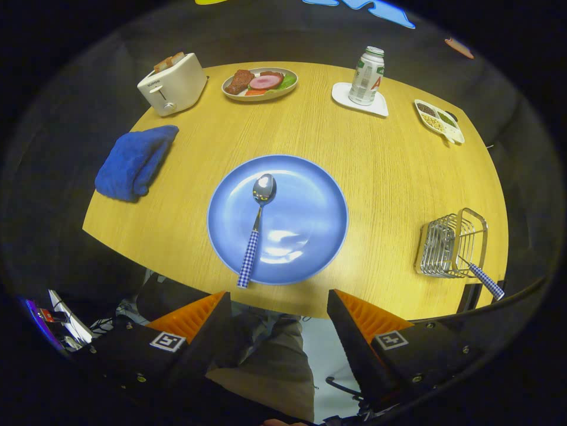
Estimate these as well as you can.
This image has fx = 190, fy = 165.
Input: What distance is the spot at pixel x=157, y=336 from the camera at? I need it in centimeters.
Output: 6.0
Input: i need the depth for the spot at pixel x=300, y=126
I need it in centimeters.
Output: 35.8
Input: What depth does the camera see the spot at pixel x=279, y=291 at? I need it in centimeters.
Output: 26.4
